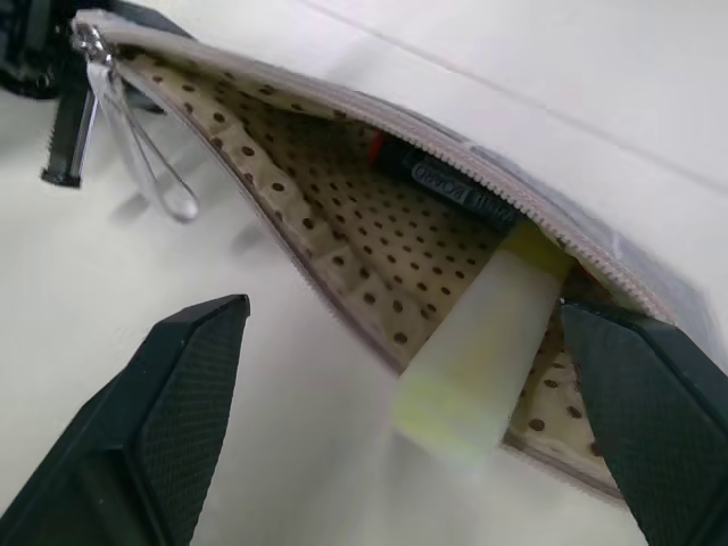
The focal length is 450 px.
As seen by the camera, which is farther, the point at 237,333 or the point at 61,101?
the point at 61,101

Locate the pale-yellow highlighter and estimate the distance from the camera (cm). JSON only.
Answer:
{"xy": [478, 340], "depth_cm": 10.6}

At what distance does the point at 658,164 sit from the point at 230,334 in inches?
9.17

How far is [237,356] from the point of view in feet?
0.318

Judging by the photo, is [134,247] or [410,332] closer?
[410,332]

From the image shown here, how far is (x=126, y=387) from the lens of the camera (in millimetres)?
62

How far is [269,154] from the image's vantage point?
12.7cm

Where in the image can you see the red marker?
(455,189)

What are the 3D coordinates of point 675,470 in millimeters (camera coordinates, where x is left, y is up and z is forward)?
(-46, -29, 64)

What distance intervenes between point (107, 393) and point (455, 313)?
0.079 metres

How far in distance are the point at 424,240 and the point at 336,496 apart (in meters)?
0.087

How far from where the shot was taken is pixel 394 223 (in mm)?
148

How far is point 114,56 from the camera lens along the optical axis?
0.118 meters

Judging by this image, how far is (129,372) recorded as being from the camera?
65 millimetres

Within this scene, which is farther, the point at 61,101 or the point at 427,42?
the point at 427,42

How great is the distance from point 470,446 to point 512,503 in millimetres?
57

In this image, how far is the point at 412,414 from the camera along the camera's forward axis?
0.329 feet

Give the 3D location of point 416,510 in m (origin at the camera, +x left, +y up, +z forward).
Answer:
(-0.019, -0.076, 0.142)

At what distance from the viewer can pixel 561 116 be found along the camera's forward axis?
24.8 cm
